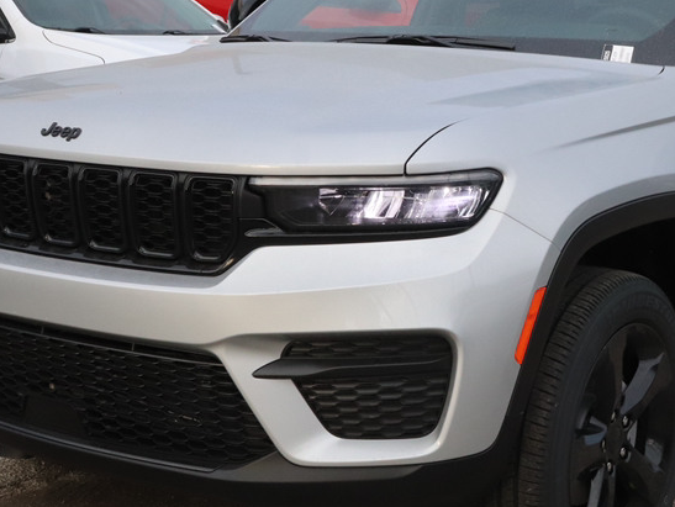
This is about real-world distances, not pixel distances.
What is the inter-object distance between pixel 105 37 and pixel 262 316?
5.70 metres

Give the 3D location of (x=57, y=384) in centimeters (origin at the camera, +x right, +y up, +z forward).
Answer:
(-62, -29, 298)

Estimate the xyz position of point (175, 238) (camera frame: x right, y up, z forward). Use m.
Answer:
(-0.34, 0.03, 2.79)

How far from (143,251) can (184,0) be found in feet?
22.5

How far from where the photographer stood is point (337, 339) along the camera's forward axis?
265 centimetres

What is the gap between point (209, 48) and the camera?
4076 mm

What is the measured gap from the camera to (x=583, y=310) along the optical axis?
293 centimetres

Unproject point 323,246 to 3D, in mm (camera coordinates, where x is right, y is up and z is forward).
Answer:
(-27, 15, 2671)

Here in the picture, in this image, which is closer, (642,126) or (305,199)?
(305,199)

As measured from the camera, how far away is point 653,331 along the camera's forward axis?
3.20 metres

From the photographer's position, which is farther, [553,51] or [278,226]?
[553,51]

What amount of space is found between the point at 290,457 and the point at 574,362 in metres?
0.66

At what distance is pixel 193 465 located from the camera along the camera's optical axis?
9.21ft

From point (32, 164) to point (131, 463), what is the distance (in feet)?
2.32

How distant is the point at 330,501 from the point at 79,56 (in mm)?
5473

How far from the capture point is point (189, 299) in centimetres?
269

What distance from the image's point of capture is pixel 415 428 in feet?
8.85

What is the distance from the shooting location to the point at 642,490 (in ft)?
10.8

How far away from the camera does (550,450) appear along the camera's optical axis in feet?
9.33

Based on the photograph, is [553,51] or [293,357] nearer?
[293,357]

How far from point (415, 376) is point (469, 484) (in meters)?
0.28
